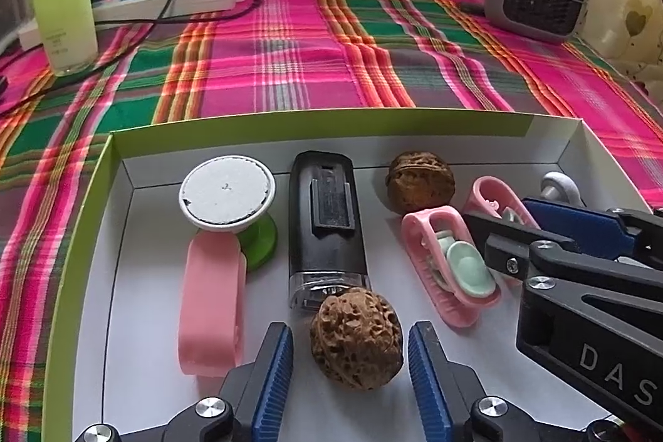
[request] If the image were wrongly displayed as its mirror image, which way would one look from the green bottle located at (x=62, y=5) to find the rough brown walnut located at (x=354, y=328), right or left?
[reply] Left.
[request] Sweeping your gaze from the left side of the picture, which of the green bottle located at (x=62, y=5) or the rough brown walnut would you notice earlier?
[reply] The green bottle.
[request] If a grayscale depth render shows close things white and distant things black, which would be blacker, the rough brown walnut or the green bottle located at (x=62, y=5)?
[reply] The green bottle.
